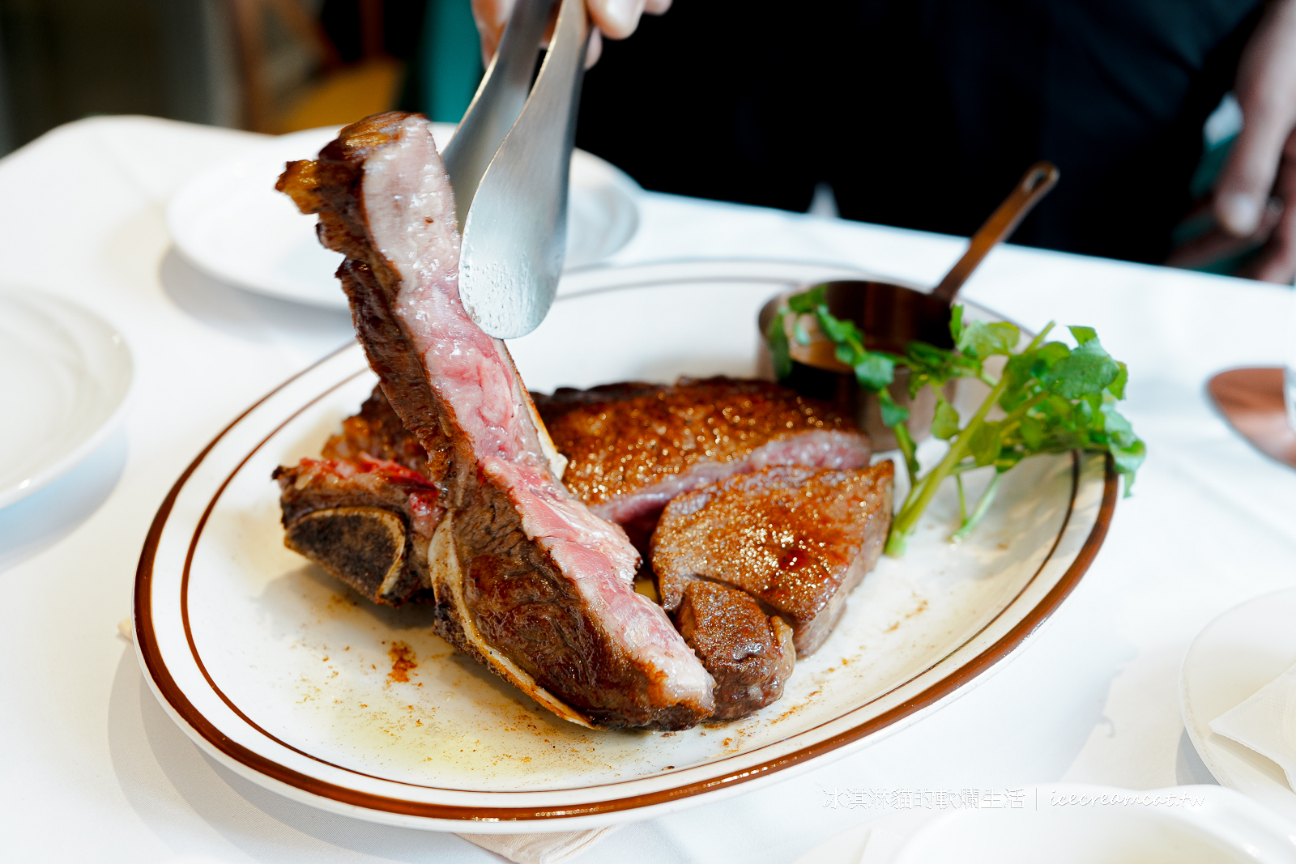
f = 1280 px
Am I right that the point at (159, 470) is closer to the camera than the white oval plate at (477, 728), or not? Answer: no
If you stretched a string from the copper saucepan at (898, 320) straight to the point at (1279, 249), how long would it be? Round it. Answer: My estimate is 0.31 meters.
Compute the depth of the sliced steak slice at (490, 453) in camera coordinates. Round it. Answer: I'd say 0.39 meters.
Is it the case that the copper saucepan lies farther from the camera than the point at (827, 672)? Answer: yes
Nearer to camera: the point at (1279, 249), or the point at (385, 172)? Answer: Closer: the point at (385, 172)
